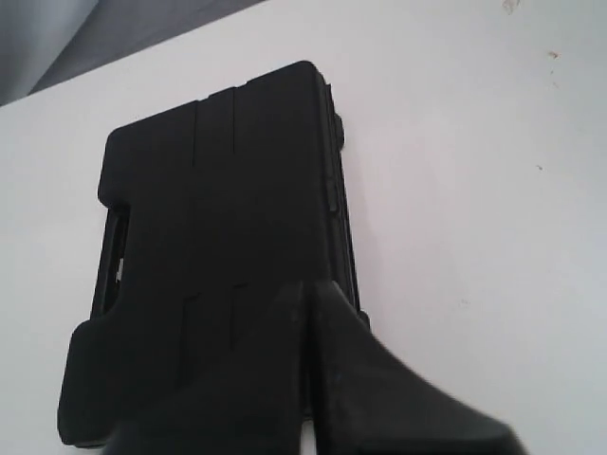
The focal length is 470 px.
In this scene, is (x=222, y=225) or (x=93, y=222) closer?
(x=222, y=225)

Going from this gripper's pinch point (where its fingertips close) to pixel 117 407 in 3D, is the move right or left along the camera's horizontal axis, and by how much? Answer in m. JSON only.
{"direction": "left", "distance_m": 0.122}

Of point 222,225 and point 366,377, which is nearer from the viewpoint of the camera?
point 366,377

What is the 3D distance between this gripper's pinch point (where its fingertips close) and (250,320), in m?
0.188

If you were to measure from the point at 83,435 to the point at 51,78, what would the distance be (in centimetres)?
82.5

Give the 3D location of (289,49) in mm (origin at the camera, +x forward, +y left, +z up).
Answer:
(489, 13, 166)

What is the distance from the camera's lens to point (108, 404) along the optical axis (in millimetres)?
311

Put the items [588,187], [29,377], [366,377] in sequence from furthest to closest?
[29,377], [588,187], [366,377]

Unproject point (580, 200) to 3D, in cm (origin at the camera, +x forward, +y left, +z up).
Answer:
(31.4, -18.5, 0.6)

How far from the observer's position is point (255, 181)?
351 millimetres

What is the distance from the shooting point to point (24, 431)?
0.399m

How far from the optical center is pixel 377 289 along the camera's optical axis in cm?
33.8

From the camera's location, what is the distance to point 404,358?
1.017 feet

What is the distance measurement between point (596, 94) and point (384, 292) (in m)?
0.210

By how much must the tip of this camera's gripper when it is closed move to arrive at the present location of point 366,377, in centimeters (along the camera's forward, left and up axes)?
(-4.8, -0.8, 0.8)

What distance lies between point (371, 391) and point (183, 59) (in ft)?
1.793

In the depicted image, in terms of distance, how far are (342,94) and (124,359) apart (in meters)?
0.286

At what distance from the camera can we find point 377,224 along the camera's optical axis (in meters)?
0.361

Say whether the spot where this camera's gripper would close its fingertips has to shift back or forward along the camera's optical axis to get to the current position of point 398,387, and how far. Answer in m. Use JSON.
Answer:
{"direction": "back", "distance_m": 0.051}

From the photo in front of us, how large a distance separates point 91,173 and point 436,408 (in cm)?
52.8

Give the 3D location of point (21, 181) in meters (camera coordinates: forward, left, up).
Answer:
(0.565, 0.337, 0.033)

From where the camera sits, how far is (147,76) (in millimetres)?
564

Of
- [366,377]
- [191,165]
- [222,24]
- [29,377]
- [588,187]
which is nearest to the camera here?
[366,377]

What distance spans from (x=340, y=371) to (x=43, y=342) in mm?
448

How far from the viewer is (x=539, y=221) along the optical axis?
31.7 centimetres

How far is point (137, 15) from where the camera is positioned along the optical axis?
847mm

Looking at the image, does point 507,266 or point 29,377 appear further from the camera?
point 29,377
